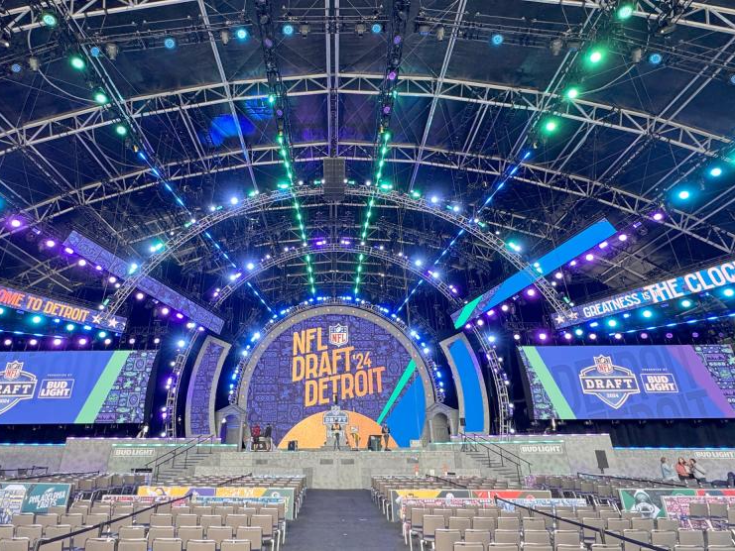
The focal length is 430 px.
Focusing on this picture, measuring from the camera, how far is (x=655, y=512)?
10.1m

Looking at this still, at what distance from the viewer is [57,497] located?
9785 mm

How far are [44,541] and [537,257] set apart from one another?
59.7 feet

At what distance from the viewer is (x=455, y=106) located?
16.2 metres

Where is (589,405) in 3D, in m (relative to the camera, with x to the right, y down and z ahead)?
(10.81, 6.41, 21.65)

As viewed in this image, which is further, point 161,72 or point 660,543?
point 161,72

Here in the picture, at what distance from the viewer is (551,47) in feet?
36.8

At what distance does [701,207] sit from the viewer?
57.7 ft

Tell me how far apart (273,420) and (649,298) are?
21.1 metres

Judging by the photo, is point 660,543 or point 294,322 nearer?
point 660,543

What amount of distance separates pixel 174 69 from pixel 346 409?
69.9 ft

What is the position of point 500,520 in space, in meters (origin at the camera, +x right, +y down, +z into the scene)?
(2.34, 4.37, 7.74)

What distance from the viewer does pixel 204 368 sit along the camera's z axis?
2566cm

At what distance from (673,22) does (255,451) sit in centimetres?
2081

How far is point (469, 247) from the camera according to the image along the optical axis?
2423 cm

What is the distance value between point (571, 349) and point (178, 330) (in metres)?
21.8

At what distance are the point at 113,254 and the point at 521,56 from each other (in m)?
16.1

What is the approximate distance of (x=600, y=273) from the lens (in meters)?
25.3

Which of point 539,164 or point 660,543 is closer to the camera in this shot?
point 660,543

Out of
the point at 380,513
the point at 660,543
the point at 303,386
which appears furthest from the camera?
the point at 303,386

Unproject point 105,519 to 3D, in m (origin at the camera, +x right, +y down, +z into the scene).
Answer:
(-4.92, 4.59, 7.66)

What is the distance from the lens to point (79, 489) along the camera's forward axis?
1310 cm

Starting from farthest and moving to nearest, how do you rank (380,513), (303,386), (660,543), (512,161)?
(303,386) > (512,161) > (380,513) > (660,543)
